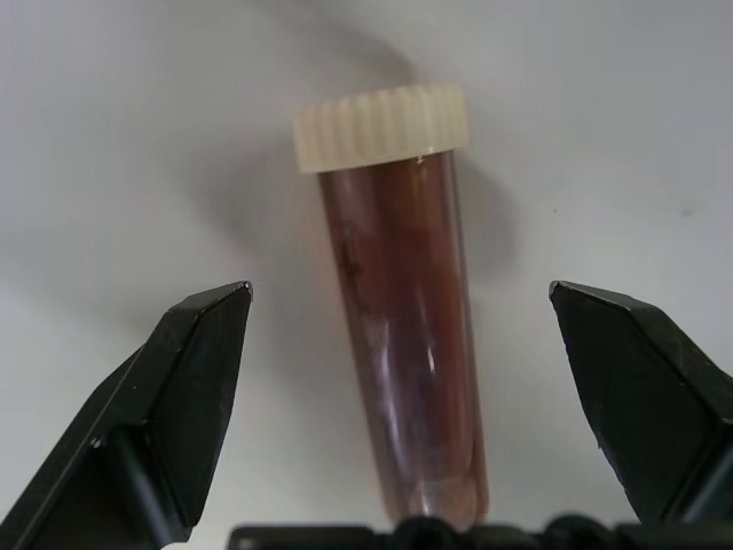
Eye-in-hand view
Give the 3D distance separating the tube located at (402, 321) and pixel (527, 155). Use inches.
2.0 inches.
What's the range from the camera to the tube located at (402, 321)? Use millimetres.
96 millimetres.
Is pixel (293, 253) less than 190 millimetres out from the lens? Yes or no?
Yes.
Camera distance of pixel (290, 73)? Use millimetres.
99 millimetres.
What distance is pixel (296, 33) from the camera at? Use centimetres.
9.7 centimetres.
